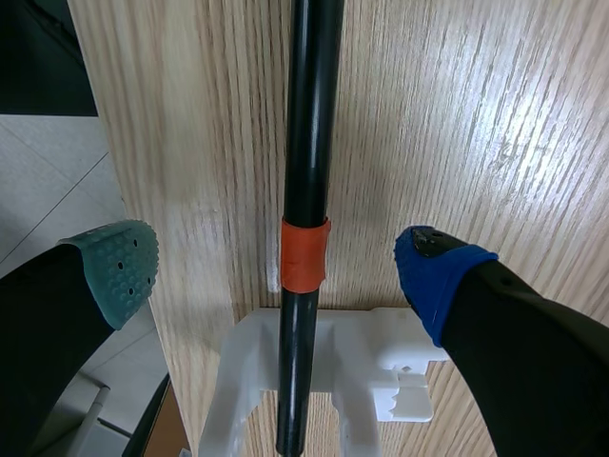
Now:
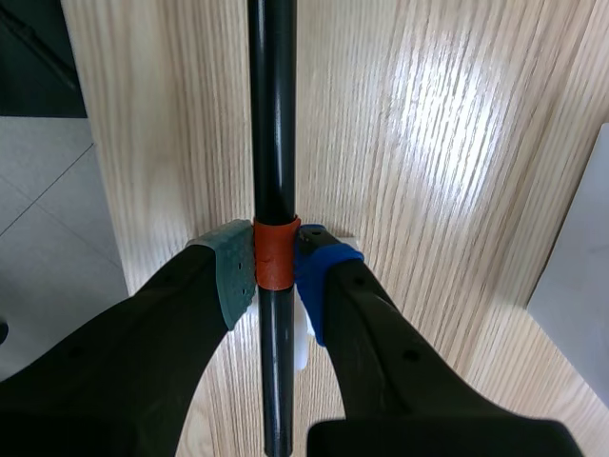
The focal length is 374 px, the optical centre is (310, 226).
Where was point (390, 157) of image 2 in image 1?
[496, 215]
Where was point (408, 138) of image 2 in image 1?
[524, 194]
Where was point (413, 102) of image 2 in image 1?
[539, 148]
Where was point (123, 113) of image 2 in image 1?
[154, 161]
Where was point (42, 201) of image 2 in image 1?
[84, 184]
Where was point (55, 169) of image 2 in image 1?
[95, 153]
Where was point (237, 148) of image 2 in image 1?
hidden
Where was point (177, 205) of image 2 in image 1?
[220, 265]
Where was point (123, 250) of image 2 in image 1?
[157, 310]
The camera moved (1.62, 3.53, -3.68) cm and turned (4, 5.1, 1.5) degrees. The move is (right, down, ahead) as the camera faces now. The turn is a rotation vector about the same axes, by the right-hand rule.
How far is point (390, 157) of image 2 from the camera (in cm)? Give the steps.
Same point in image 1: (496, 215)
Lens distortion: small
Without the rotation = (496, 215) rotated by (-4, -5.1, -1.5) degrees = (456, 237)
Disparity in y = 237 - 157 = 80 px
Pixels from centre = 237 - 226 = 11 px
Depth = (focal length * move down - pixels from centre * move ahead) / disparity = (374 * 3.53 - 11 * (-3.68)) / 80 = (1320.22 - (-40.48)) / 80 = 1360.7 / 80 = 17.0 cm
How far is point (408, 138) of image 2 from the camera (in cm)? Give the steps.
Same point in image 1: (524, 194)
Lens distortion: small
Without the rotation = (524, 194) rotated by (-4, -5.1, -1.5) degrees = (481, 216)
Disparity in y = 216 - 138 = 78 px
Pixels from centre = 216 - 226 = -10 px
Depth = (focal length * move down - pixels from centre * move ahead) / disparity = (374 * 3.53 - (-10) * (-3.68)) / 78 = (1320.22 - 36.8) / 78 = 1283.42 / 78 = 16.5 cm
